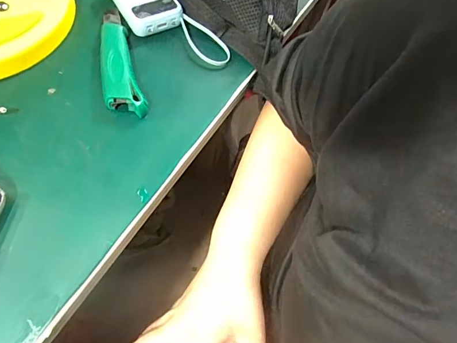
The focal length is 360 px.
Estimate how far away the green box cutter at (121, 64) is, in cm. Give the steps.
Edge pixels: (108, 11), (139, 118)
Physical size parallel to the image plane ≈ 12.3 cm
Size in pixels = √((139 − 108)² + (118 − 11)²) = 111 px
Depth = focal length × physical size ÷ size in pixels = 360 × 12.3 ÷ 111 = 39.9 cm
